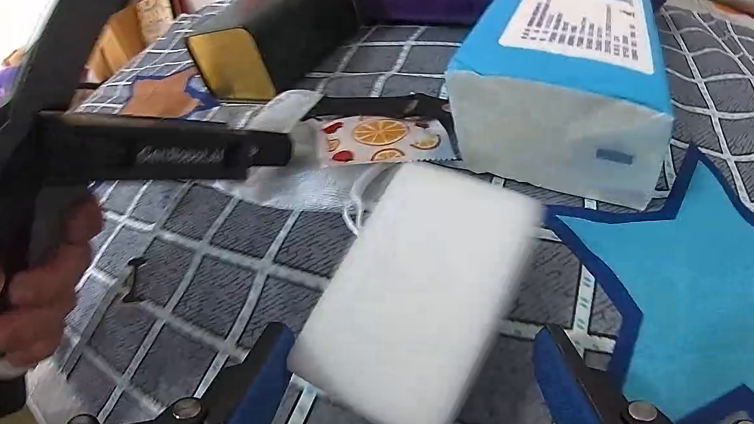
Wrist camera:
To make the white foam block at (397,338) as far from the camera as the fruit-print packet at (357,140), which way would the white foam block at (397,338) need to move, away from the camera or toward the camera?
away from the camera
Judging sizes from this photo as if everything were the same distance away, would you overestimate or underestimate the size of the white foam block at (397,338) relative to the fruit-print packet at (357,140)?
overestimate
